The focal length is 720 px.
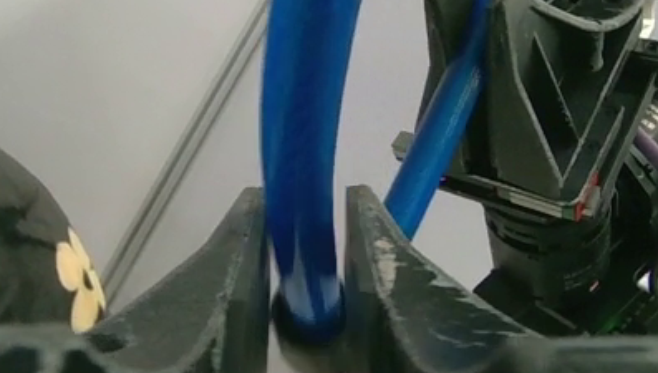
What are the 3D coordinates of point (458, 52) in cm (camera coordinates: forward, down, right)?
(21.2, -4.0, 3.9)

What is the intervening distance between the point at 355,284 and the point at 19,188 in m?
0.644

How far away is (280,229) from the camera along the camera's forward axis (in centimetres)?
12.1

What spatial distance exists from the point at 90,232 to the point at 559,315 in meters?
0.858

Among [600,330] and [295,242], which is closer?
[295,242]

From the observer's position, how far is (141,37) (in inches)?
37.65

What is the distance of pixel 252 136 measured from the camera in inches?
43.57

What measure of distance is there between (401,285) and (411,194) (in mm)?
108

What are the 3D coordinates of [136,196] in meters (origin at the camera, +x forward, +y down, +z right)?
(1.116, 0.014, -0.299)

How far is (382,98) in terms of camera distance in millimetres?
1024

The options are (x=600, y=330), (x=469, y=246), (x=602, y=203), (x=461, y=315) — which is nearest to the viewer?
(x=461, y=315)

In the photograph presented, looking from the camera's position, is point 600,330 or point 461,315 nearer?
point 461,315

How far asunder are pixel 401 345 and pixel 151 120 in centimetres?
102.6

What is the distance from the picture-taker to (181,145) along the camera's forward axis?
3.714ft

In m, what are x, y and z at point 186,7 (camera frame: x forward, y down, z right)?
(0.991, -0.253, -0.202)

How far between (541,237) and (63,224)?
1.767ft

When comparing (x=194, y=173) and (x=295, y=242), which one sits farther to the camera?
(x=194, y=173)

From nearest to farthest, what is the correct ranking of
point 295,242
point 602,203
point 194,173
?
point 295,242 < point 602,203 < point 194,173

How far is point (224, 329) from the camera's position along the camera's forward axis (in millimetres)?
80

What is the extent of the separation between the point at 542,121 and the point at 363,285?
16.1 cm

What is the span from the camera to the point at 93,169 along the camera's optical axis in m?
1.011

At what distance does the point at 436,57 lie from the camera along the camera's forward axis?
215mm

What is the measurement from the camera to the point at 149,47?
97.5cm
